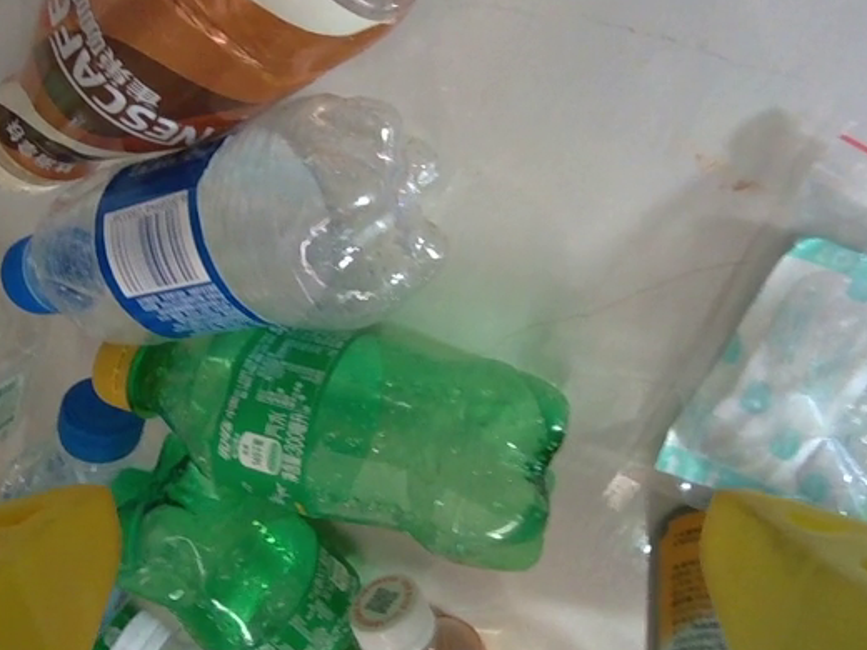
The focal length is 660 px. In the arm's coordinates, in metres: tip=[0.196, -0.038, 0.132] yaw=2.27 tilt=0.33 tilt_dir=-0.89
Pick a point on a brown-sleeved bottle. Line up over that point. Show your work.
Brown-sleeved bottle: at (155, 35)
Where the gripper would land: (541, 228)
Gap right in the picture ≈ -0.079 m
Gap up in the picture ≈ 0.057 m
Picture right, in the arm's axes = (cos(yaw), sin(yaw)) = (cos(2.27), sin(2.27)) = (-0.644, 0.765)
Picture up, in the arm's axes = (-sin(yaw), cos(yaw)) = (-0.765, -0.644)
Move = gap right * picture right + gap up * picture up = -0.079 * (-0.644, 0.765) + 0.057 * (-0.765, -0.644) = (0.007, -0.097) m
Target = tip + move = (0.196, -0.038) + (0.007, -0.097) = (0.203, -0.135) m
Length of the move = sqrt(0.007^2 + (-0.097)^2) = 0.097 m
Already lined up (within 0.02 m)? 0.097 >= 0.02, so no
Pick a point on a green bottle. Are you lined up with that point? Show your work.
Green bottle: at (374, 437)
Where the gripper would land: (541, 228)
Gap right in the picture ≈ -0.035 m
Gap up in the picture ≈ -0.051 m
Picture right, in the arm's axes = (cos(yaw), sin(yaw)) = (cos(2.27), sin(2.27)) = (-0.644, 0.765)
Picture up, in the arm's axes = (-sin(yaw), cos(yaw)) = (-0.765, -0.644)
Move = gap right * picture right + gap up * picture up = -0.035 * (-0.644, 0.765) + (-0.051) * (-0.765, -0.644) = (0.062, 0.006) m
Target = tip + move = (0.196, -0.038) + (0.062, 0.006) = (0.258, -0.032) m
Length of the move = sqrt(0.062^2 + 0.006^2) = 0.062 m
Lined up (within 0.02 m)? 0.062 >= 0.02, so no
